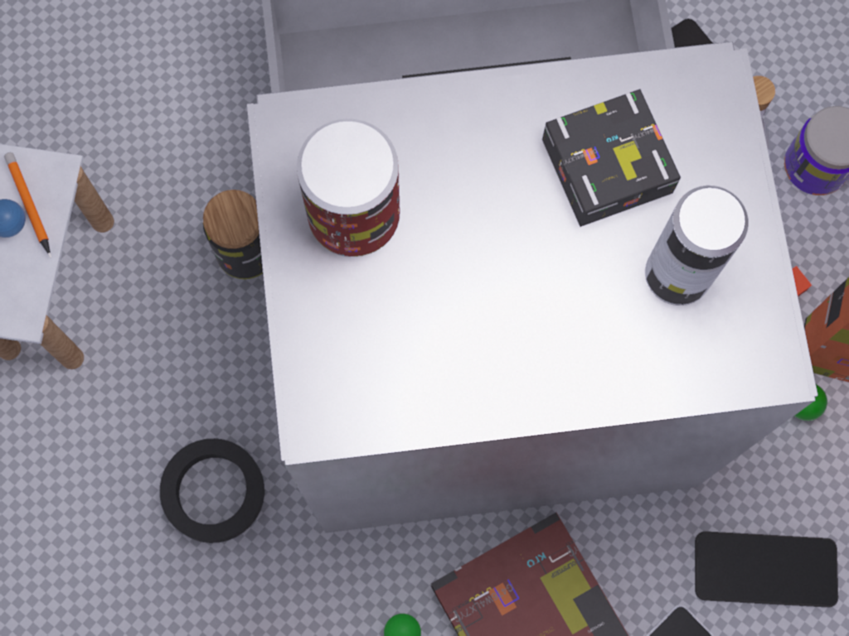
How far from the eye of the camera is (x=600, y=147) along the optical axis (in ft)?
3.54

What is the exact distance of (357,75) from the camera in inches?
57.64

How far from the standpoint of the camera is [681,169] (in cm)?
111.3

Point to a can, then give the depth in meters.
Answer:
(696,244), 0.955 meters

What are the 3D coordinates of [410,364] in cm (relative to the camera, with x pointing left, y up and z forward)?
(1.1, -3.6, 106.9)

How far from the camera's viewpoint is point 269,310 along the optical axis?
1.08 metres

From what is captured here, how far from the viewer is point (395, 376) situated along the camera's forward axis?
1.07 meters

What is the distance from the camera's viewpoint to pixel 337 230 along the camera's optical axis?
1.03 m

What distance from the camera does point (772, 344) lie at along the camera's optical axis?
3.527ft

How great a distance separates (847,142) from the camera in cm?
151.9

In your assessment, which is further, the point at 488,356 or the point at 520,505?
the point at 520,505

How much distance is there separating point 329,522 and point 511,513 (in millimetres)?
213

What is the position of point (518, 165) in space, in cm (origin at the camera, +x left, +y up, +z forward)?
(-7.6, 12.4, 111.3)

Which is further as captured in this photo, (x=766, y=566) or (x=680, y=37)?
(x=680, y=37)

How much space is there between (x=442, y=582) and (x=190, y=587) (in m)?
0.27

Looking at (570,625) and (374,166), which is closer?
(374,166)

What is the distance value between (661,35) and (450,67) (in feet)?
0.76

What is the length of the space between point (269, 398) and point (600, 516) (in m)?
0.39
